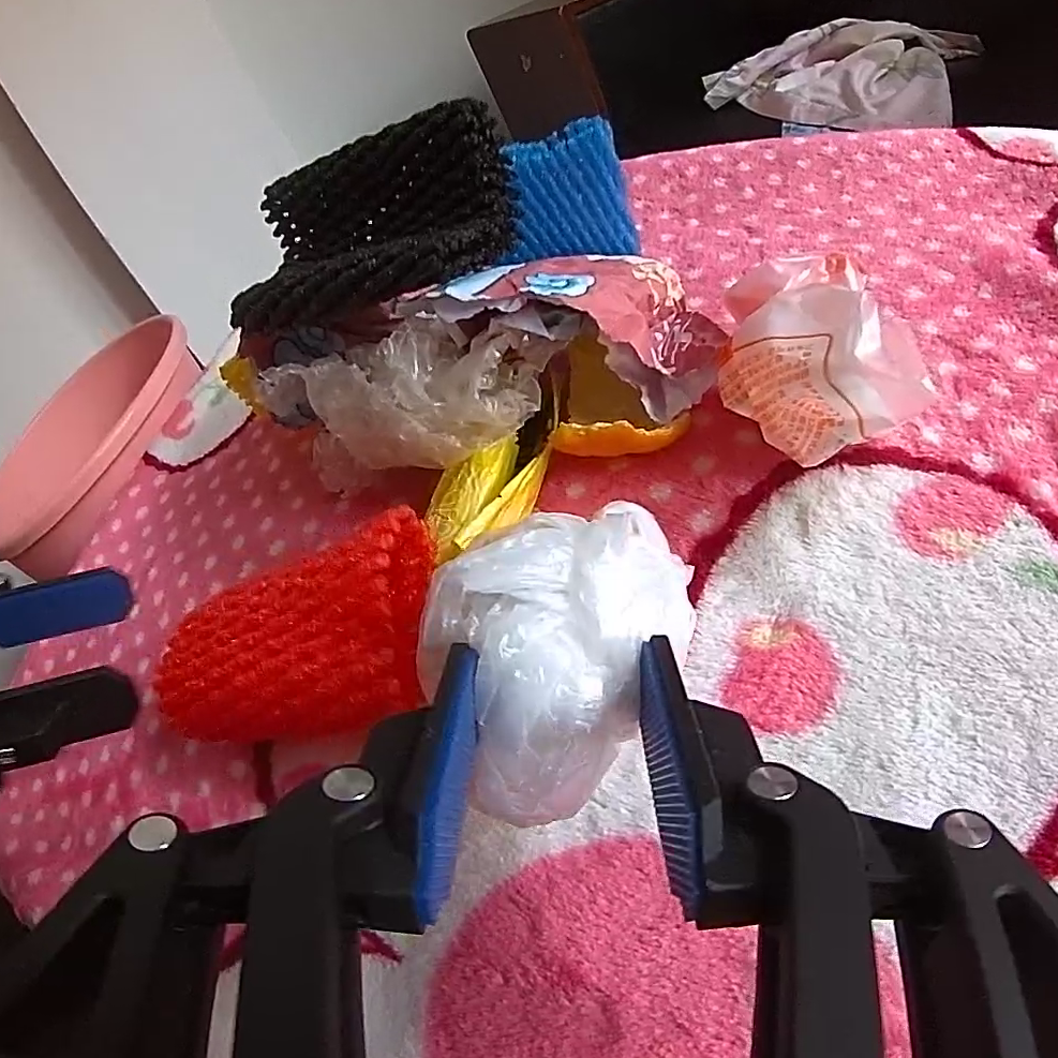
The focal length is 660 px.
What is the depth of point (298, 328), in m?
0.196
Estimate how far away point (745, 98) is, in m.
0.669
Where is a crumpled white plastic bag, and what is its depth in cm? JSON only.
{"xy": [554, 629], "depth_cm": 11.6}
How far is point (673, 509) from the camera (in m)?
0.192
